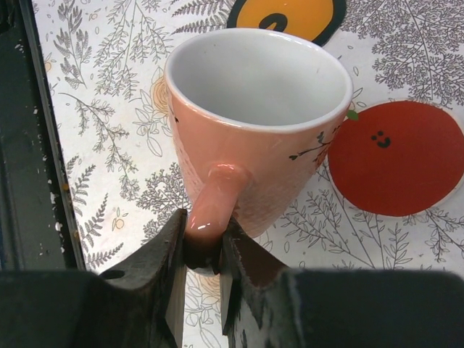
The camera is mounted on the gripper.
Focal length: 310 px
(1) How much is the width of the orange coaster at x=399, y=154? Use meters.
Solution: 0.085
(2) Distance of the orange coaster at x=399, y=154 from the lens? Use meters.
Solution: 0.209
